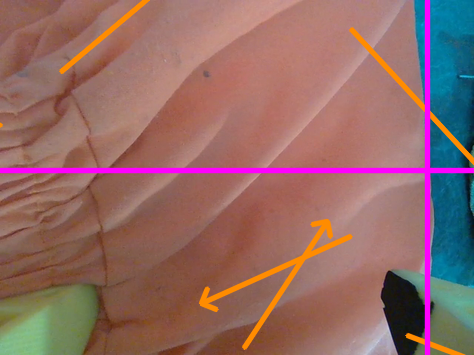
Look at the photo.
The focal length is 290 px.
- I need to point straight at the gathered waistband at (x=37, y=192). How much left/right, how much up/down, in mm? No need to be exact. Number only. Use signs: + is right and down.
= [-54, -34]
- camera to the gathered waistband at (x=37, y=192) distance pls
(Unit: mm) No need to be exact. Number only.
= 78
